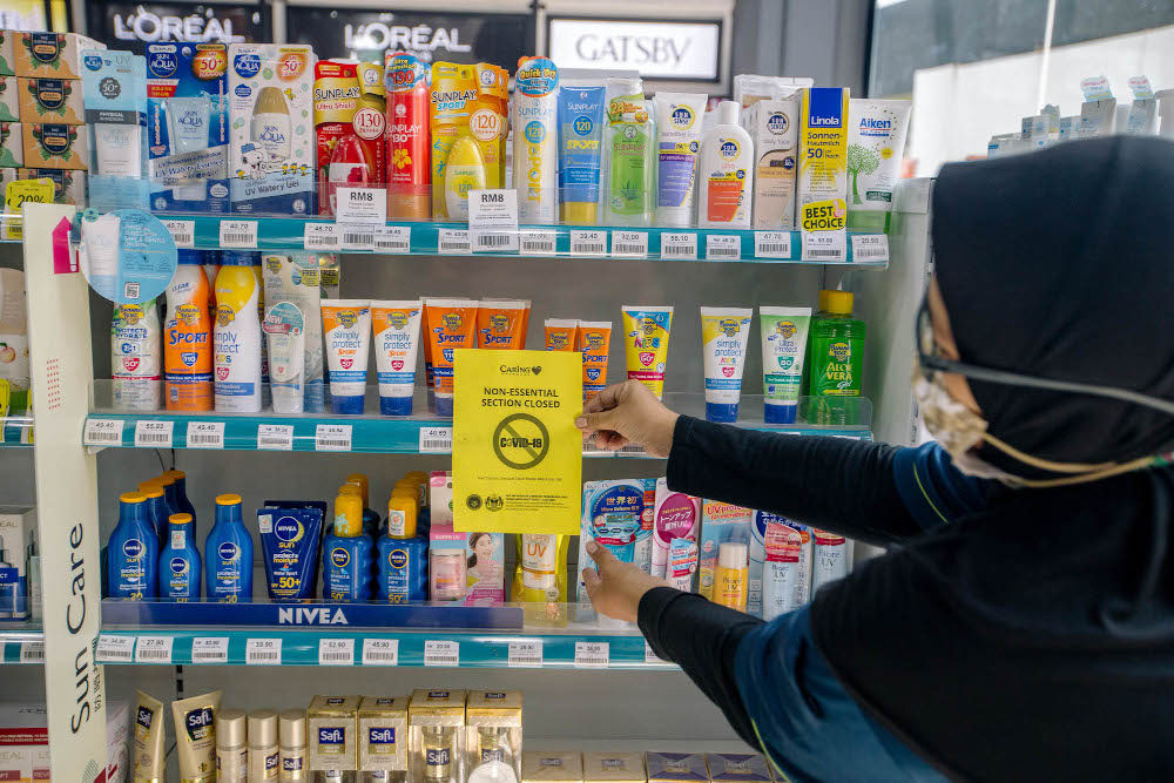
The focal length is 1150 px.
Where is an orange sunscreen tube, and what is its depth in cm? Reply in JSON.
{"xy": [447, 341], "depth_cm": 122.5}
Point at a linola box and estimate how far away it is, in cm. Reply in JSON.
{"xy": [823, 173], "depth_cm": 120.2}
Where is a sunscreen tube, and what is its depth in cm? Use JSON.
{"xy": [535, 139], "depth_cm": 118.0}
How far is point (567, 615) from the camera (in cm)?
129.5
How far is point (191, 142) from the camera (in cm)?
120.1
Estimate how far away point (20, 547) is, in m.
1.28
